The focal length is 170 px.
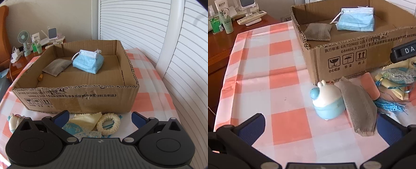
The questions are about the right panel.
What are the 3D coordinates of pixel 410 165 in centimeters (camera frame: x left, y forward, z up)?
(-3.8, 5.5, -3.3)

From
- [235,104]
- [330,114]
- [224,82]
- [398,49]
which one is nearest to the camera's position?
[398,49]

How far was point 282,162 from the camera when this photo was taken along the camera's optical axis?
209 millimetres

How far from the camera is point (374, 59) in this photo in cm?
29.5

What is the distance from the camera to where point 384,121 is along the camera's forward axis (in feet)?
0.396

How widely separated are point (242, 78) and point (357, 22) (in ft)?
0.940

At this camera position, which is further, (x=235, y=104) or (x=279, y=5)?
(x=279, y=5)

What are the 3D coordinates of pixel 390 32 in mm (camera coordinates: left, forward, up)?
(-133, 263, 87)

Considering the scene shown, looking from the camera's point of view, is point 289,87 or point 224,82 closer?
point 289,87

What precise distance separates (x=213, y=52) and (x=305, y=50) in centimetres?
45.1

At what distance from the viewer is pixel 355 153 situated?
0.207m

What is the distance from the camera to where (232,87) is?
0.318 metres

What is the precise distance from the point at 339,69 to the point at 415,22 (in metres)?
0.209

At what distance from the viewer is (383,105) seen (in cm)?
24.7

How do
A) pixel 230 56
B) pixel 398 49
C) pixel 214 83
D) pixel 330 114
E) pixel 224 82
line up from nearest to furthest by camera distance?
pixel 398 49 → pixel 330 114 → pixel 224 82 → pixel 230 56 → pixel 214 83

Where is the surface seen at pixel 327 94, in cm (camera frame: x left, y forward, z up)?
(-2.0, 22.9, -1.3)

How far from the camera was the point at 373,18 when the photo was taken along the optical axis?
36.7 cm

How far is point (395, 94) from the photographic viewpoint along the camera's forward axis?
0.259 meters

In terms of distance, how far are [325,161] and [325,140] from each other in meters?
0.031

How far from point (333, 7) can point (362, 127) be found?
1.226ft

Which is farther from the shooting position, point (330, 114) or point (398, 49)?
point (330, 114)

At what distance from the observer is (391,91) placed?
26.4cm

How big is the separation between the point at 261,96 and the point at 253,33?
10.57 inches
